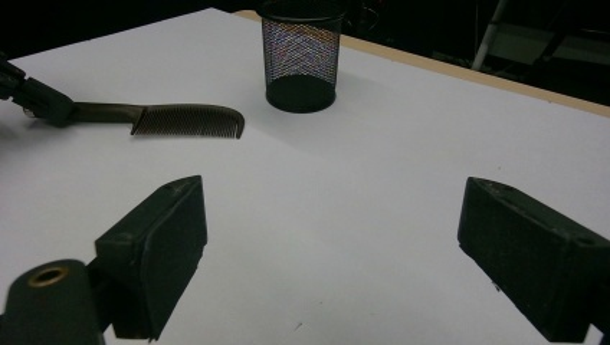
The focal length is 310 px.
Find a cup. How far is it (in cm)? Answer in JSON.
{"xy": [301, 22], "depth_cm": 27.6}
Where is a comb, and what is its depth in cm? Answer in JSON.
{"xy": [205, 120], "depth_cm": 32.3}
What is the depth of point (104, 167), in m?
0.27
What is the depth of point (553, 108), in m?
0.36
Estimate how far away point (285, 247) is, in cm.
21.7
